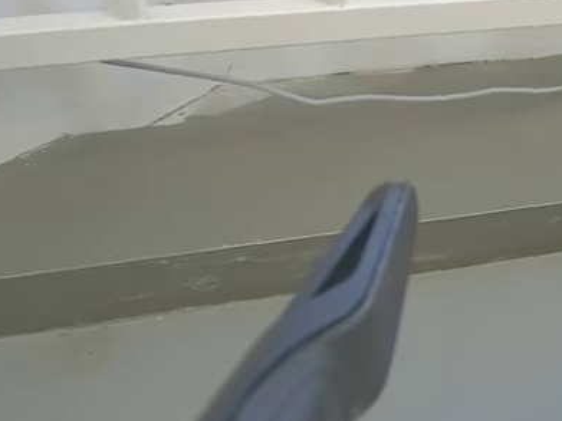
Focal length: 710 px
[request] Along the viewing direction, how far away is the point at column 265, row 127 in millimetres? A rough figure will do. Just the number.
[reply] 926
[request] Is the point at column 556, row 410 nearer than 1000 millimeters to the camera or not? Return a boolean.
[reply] True
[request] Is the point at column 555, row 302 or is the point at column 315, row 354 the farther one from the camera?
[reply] point at column 555, row 302
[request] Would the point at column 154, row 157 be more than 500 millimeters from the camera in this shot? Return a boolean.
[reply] True
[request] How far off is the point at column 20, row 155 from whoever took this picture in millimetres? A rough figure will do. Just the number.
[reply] 958
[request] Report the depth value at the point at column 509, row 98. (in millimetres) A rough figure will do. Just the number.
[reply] 887
